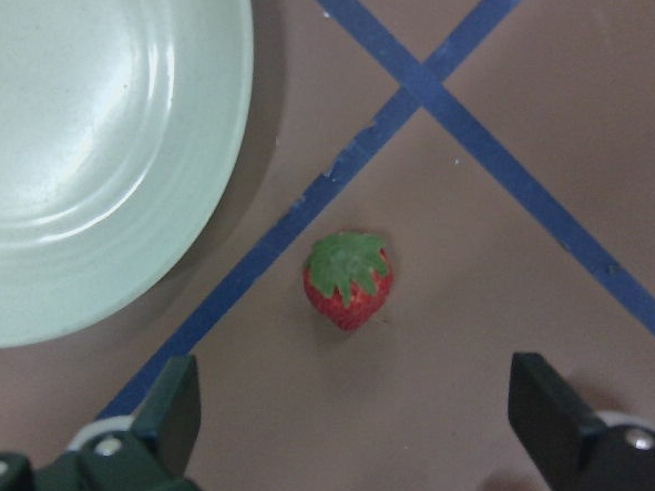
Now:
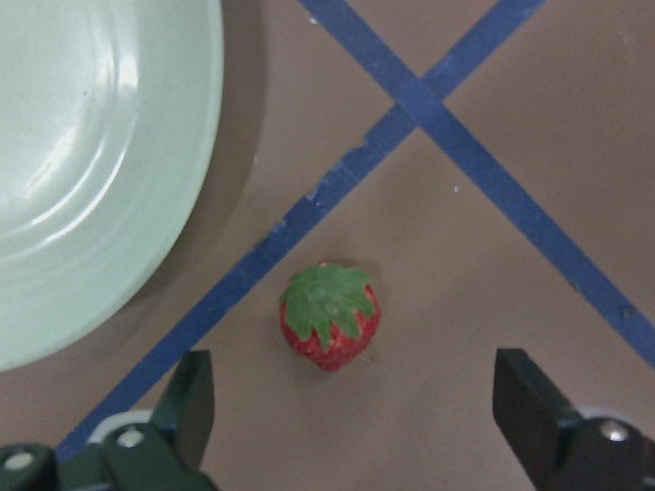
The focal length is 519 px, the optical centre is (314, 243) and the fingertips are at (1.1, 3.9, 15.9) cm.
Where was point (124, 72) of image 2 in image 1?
[160, 66]
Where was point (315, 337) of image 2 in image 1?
[337, 294]
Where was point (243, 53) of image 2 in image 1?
[265, 46]
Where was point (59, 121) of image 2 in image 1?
[101, 112]
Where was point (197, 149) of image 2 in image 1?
[231, 129]
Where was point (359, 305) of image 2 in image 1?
[375, 265]
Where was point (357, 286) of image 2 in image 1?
[373, 248]
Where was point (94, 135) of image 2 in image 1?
[133, 124]
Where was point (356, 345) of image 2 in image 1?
[373, 301]
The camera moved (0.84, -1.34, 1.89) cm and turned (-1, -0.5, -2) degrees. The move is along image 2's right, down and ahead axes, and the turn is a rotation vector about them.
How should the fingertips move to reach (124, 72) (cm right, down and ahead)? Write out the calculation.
Same point in image 1: (160, 66)
Lens distortion: small
Corrected for the turn = (160, 66) rotated by (1, 0.5, 2) degrees = (170, 51)
Disparity in x = 170 - 124 = 46 px
Pixels from centre = 170 - 314 = -144 px
Depth = (focal length * move right - pixels from centre * move ahead) / disparity = (519 * 0.84 - (-144) * 1.89) / 46 = (435.96 - (-272.16)) / 46 = 708.12 / 46 = 15.4 cm
Right of the camera = (x - centre x) * depth / focal length = (124 - 314) * 15.4 / 519 = -5.6 cm
Down from the camera = (y - centre y) * depth / focal length = (72 - 243) * 15.4 / 519 = -5.1 cm
Offset = (right, down, depth) - fingertips = (-5.6, -5.1, 15.4) - (1.1, 3.9, 15.9) = (-6.7, -9.0, -0.5) cm
Would the fingertips close on that exact spot? no
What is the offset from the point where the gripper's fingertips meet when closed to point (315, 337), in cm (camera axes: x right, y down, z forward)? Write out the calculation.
Same point in image 1: (337, 294)
Lens distortion: small
Corrected for the turn = (337, 294) rotated by (1, 0.5, 2) degrees = (340, 286)
Disparity in y = 286 - 337 = -51 px
Pixels from centre = 286 - 243 = 43 px
Depth = (focal length * move down - pixels from centre * move ahead) / disparity = (519 * (-1.34) - 43 * 1.89) / (-51) = (-695.46 - 81.27) / (-51) = -776.73 / (-51) = 15.2 cm
Right of the camera = (x - centre x) * depth / focal length = (315 - 314) * 15.2 / 519 = 0.0 cm
Down from the camera = (y - centre y) * depth / focal length = (337 - 243) * 15.2 / 519 = 2.8 cm
Offset = (right, down, depth) - fingertips = (0.0, 2.8, 15.2) - (1.1, 3.9, 15.9) = (-1.1, -1.1, -0.7) cm
Would the fingertips close on that exact spot? maybe
